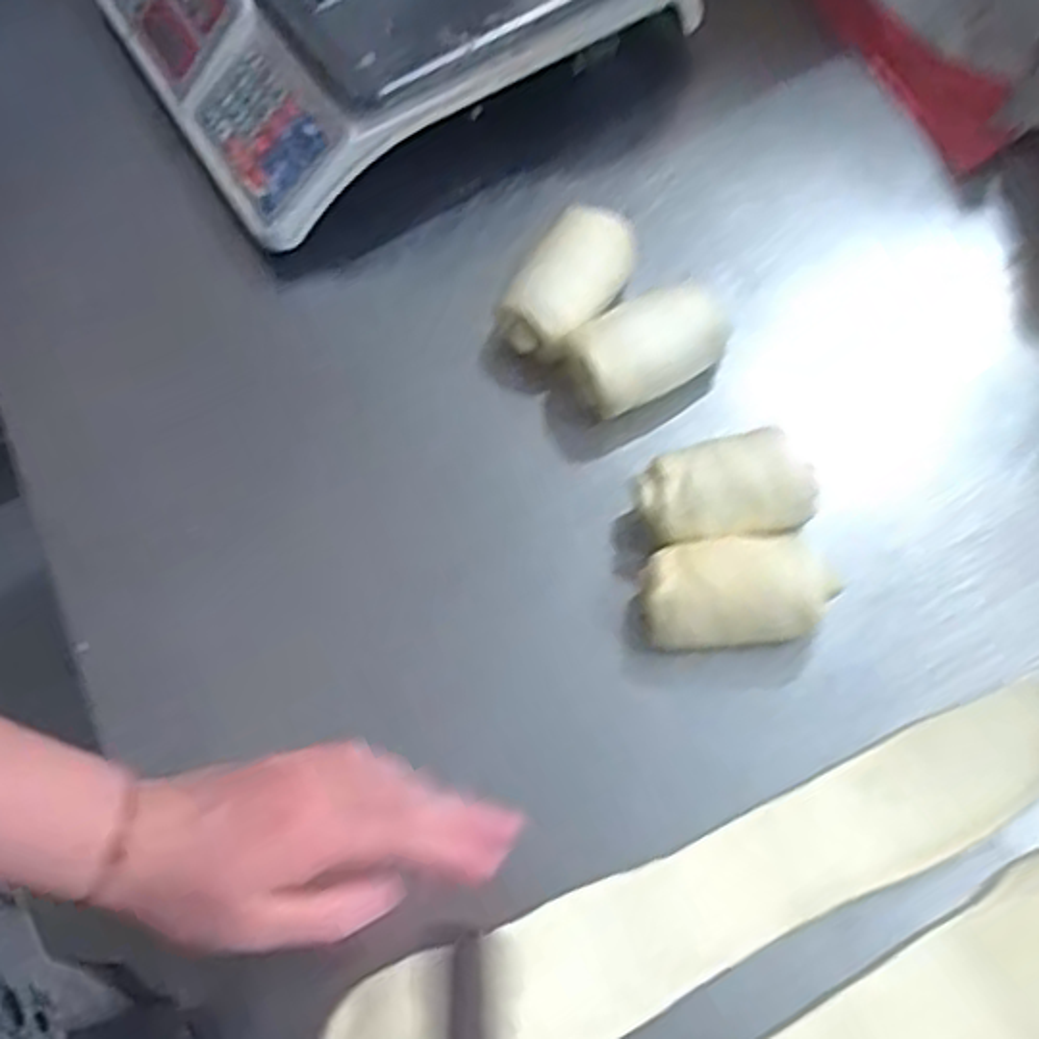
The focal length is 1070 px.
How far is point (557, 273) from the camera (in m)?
0.615
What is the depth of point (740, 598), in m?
0.539
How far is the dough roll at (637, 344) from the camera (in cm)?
61.9
